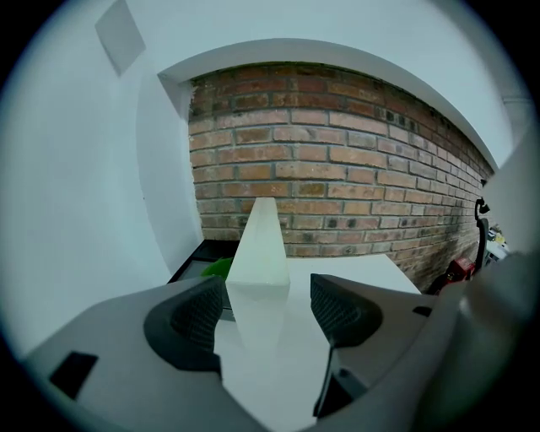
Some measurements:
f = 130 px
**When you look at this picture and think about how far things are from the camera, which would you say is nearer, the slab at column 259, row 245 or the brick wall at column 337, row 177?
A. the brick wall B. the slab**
B. the slab

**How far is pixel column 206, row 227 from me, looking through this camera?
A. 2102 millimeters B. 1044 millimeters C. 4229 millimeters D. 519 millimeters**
D. 519 millimeters

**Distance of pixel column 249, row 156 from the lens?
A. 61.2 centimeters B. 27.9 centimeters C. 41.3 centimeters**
C. 41.3 centimeters

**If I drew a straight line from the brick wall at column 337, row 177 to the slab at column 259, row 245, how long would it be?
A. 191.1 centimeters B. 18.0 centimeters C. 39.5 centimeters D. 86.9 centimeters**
C. 39.5 centimeters

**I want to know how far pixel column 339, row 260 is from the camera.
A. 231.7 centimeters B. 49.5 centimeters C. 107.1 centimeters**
B. 49.5 centimeters

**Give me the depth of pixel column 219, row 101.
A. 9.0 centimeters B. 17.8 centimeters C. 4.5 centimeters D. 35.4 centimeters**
D. 35.4 centimeters

